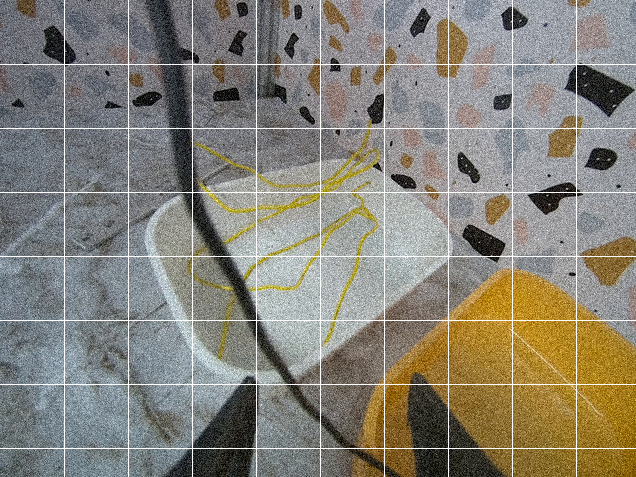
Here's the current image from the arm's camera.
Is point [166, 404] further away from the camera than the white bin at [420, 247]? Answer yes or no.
no
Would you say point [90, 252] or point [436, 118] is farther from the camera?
point [436, 118]
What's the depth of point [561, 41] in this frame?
251 millimeters
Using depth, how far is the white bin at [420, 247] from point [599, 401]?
193 millimeters
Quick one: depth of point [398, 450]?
178 millimeters
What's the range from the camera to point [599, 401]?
221 millimeters
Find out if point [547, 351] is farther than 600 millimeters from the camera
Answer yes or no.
no
